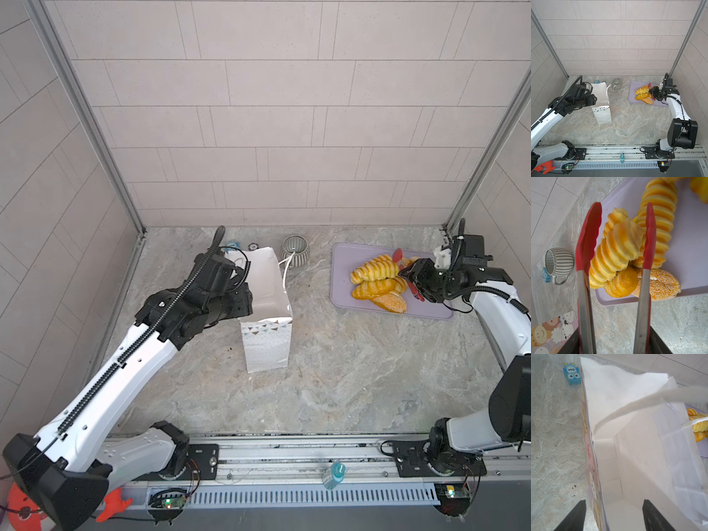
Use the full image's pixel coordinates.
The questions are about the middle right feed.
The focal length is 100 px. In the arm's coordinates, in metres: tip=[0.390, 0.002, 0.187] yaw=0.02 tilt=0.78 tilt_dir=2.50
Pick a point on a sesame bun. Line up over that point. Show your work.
Sesame bun: at (660, 284)
Spot straight below the gripper: (612, 331)
Offset right in the image ≈ 0.012 m
Offset up in the image ≈ 0.027 m
Image right, in the arm's axes = (cos(yaw), sin(yaw)) = (cos(0.02), sin(0.02)) = (1.000, 0.020)
Image up, in the arm's axes = (-sin(yaw), cos(yaw)) = (-0.020, 1.000)
Move = offset right * image right + offset up * image up = 0.012 * (1.000, 0.020) + 0.027 * (-0.020, 1.000) = (0.011, 0.027) m
New position = tip + move = (0.390, 0.002) + (0.011, 0.027) = (0.401, 0.029) m
Distance to move = sqrt(0.011^2 + 0.027^2) = 0.029 m
Lined up before the move (within 0.02 m)? 0.029 >= 0.02, so no
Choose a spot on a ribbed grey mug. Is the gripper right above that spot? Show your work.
Ribbed grey mug: at (559, 263)
Spot straight below the gripper: (612, 331)
Offset right in the image ≈ -0.308 m
Offset up in the image ≈ 0.071 m
Image right, in the arm's axes = (cos(yaw), sin(yaw)) = (cos(0.02), sin(0.02)) = (1.000, 0.020)
Image up, in the arm's axes = (-sin(yaw), cos(yaw)) = (-0.020, 1.000)
Move = offset right * image right + offset up * image up = -0.308 * (1.000, 0.020) + 0.071 * (-0.020, 1.000) = (-0.309, 0.065) m
New position = tip + move = (0.390, 0.002) + (-0.309, 0.065) = (0.081, 0.067) m
Distance to move = sqrt((-0.309)^2 + 0.065^2) = 0.316 m
Lined up (within 0.02 m)? 0.316 >= 0.02, so no
